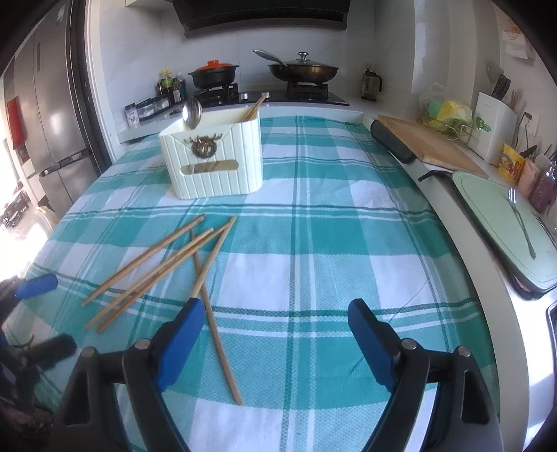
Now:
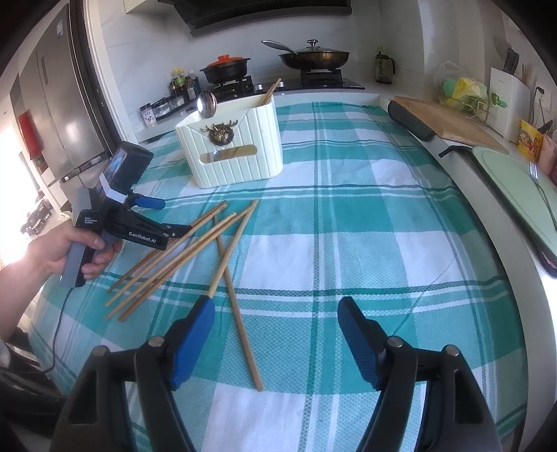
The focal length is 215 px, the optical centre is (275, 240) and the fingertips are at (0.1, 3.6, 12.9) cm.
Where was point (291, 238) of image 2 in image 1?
[268, 258]
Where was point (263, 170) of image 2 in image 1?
[242, 185]
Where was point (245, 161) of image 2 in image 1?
[226, 175]
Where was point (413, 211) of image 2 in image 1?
[388, 234]
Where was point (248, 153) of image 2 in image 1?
[229, 168]
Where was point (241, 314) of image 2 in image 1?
[219, 332]
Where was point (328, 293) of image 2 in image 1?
[303, 314]
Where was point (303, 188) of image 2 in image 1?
[281, 207]
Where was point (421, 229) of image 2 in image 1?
[395, 253]
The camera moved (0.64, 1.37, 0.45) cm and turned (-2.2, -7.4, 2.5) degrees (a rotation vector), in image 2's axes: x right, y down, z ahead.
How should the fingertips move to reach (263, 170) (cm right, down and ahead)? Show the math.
Match in image 1: (242, 185)
Lens distortion: small
Without the rotation = (242, 185) rotated by (2.2, 7.4, -2.5) degrees = (267, 178)
Parallax in y = 178 - 170 = 8 px, too small to triangulate
Estimated depth ~ 33.5 cm
Right of the camera ~ -2.0 cm
Down from the camera ~ -11.4 cm
From the fingertips = (right, down, depth) - fingertips = (-2.0, -11.4, 33.5) - (0.1, 3.6, 12.9) = (-2.1, -15.0, 20.6) cm
Would closing now pinch that exact spot? no
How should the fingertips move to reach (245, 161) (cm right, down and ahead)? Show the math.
Match in image 1: (226, 175)
Lens distortion: small
Without the rotation = (226, 175) rotated by (2.2, 7.4, -2.5) degrees = (251, 169)
Parallax in y = 169 - 161 = 8 px, too small to triangulate
Estimated depth ~ 32.3 cm
Right of the camera ~ -4.7 cm
Down from the camera ~ -12.6 cm
From the fingertips = (right, down, depth) - fingertips = (-4.7, -12.6, 32.3) - (0.1, 3.6, 12.9) = (-4.8, -16.2, 19.4) cm
Would closing now pinch that exact spot? no
